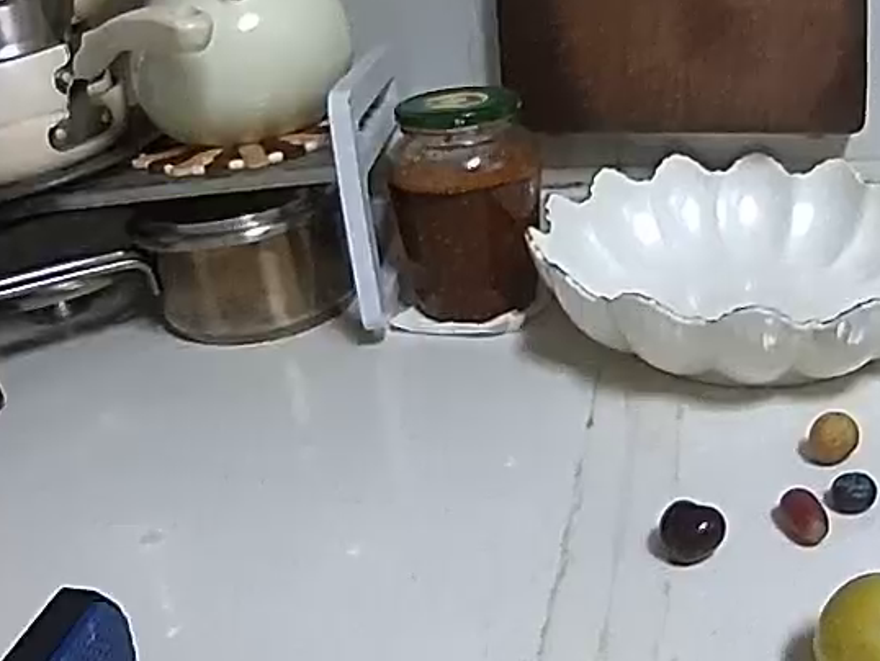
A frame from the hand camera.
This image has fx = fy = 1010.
If only the left half of the picture were blacked out, would the white scalloped bowl near (753,272) be mostly blacked out too?
A) no
B) yes
Answer: A) no
The white scalloped bowl near (753,272) should sit in the middle of the final image. Adding canvas is not allowed, only trimming: which side, right or left?
A) left
B) right
Answer: A) left
